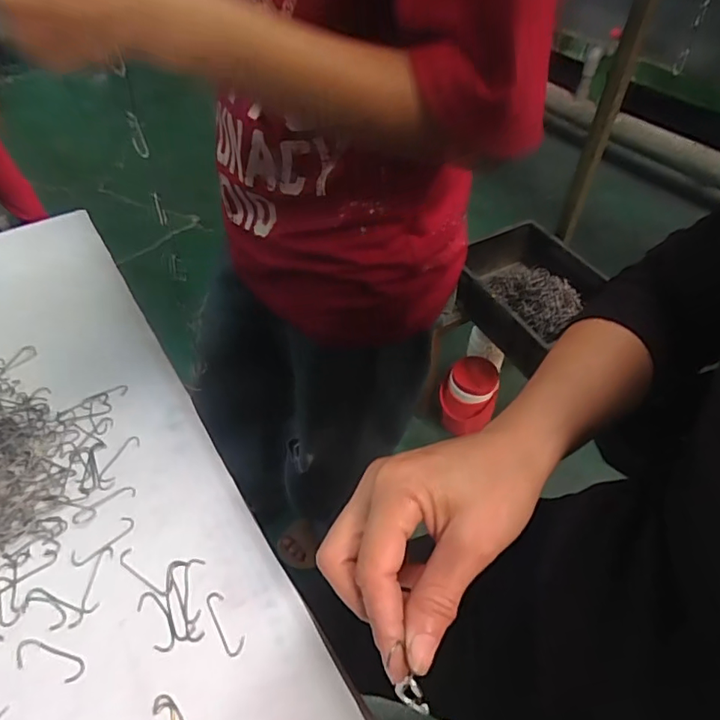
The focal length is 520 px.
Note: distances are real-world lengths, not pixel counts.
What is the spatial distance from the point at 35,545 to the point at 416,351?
39.2 centimetres

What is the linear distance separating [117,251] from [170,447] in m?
2.03

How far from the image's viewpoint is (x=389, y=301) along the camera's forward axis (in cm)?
52.4

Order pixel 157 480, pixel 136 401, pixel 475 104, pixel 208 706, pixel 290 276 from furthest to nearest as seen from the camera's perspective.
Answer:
pixel 290 276
pixel 136 401
pixel 157 480
pixel 475 104
pixel 208 706

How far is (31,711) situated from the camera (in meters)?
0.30

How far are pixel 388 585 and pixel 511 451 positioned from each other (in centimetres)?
8.4

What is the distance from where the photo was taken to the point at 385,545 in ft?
0.72

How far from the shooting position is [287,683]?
308 mm

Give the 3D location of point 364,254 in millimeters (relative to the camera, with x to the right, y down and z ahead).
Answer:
(4, -98, 484)

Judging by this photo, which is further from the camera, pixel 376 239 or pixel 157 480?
pixel 376 239

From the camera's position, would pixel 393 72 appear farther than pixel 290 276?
No

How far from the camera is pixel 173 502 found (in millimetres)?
385

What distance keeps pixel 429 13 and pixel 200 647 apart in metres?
0.42

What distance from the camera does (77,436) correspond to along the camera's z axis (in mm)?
422

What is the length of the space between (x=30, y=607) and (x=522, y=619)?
31.1 cm

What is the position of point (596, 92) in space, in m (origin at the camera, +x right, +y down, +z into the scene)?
(1.035, -1.169, 2.278)

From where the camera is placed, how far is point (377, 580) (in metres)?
0.21

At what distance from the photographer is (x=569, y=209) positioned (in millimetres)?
1150

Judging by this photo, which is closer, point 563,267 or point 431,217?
point 431,217

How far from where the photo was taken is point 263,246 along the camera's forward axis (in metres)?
0.54

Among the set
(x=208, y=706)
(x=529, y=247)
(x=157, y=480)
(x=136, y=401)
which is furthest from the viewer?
(x=529, y=247)

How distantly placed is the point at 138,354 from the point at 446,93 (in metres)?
0.34

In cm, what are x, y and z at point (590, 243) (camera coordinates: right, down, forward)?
(87.7, -44.3, 198.8)
